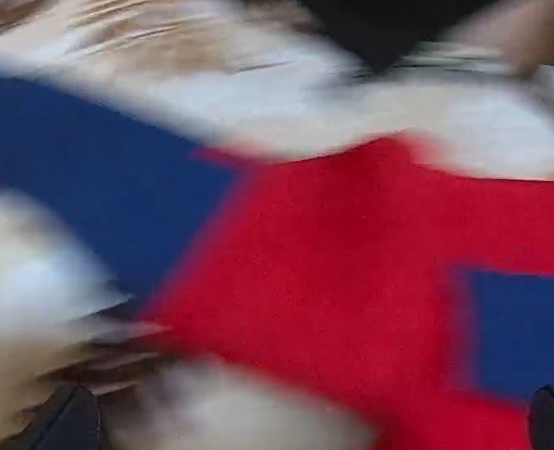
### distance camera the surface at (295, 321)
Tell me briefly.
Looking through the camera, the surface at (295, 321) is about 7.8 in away.

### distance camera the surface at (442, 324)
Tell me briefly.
Looking through the camera, the surface at (442, 324) is about 8.3 in away.

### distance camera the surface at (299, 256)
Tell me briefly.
Looking through the camera, the surface at (299, 256) is about 8.8 in away.

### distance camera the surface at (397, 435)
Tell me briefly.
Looking through the camera, the surface at (397, 435) is about 7.0 in away.

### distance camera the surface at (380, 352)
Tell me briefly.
Looking through the camera, the surface at (380, 352) is about 7.2 in away.

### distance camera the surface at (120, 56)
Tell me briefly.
Looking through the camera, the surface at (120, 56) is about 13.3 in away.

